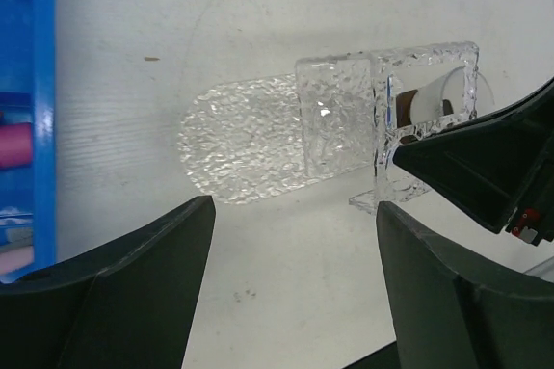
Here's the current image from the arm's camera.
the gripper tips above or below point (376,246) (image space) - above
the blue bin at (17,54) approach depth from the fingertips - 6 in
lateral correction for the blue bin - left
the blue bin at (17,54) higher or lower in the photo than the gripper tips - higher
